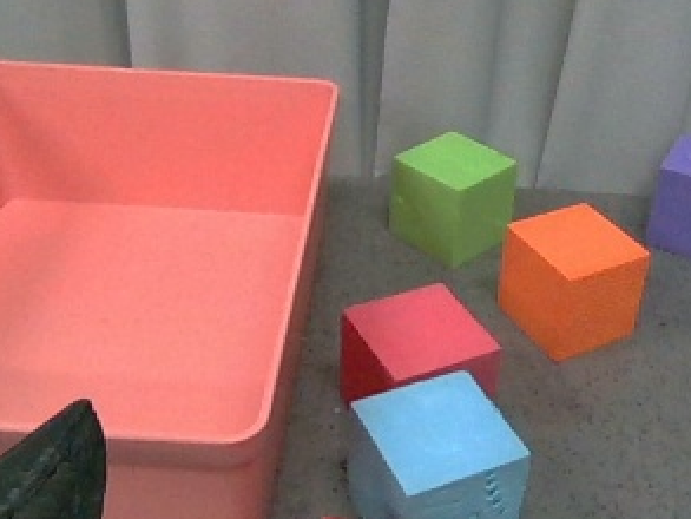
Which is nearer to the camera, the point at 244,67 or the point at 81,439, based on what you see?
the point at 81,439

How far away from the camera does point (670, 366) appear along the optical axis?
0.54 m

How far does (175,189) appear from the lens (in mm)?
667

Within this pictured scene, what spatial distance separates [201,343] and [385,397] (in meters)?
0.16

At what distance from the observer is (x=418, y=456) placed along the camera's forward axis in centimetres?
39.8

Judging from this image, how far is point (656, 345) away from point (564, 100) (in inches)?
7.81

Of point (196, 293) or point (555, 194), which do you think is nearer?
point (196, 293)

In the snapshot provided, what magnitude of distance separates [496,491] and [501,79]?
1.194ft

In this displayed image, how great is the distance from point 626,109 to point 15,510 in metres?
0.64

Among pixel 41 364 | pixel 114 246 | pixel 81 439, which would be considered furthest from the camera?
pixel 114 246

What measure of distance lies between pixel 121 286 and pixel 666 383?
13.17 inches

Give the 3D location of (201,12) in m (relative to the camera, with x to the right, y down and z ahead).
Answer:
(-0.101, -0.174, 0.672)

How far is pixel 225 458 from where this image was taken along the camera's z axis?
35.0cm

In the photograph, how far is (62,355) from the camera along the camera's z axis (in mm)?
540

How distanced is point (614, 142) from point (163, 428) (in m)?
0.39

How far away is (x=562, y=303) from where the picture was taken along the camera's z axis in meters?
0.52

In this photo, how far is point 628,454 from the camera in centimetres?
48.2

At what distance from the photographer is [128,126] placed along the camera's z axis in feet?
2.11

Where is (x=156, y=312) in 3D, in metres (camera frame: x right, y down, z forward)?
(-0.113, 0.032, 0.576)

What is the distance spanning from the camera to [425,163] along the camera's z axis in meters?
0.62

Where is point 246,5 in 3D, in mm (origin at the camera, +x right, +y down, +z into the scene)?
(-68, -177, 664)

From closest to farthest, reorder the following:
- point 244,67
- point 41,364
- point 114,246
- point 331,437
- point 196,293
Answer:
point 331,437
point 41,364
point 196,293
point 114,246
point 244,67
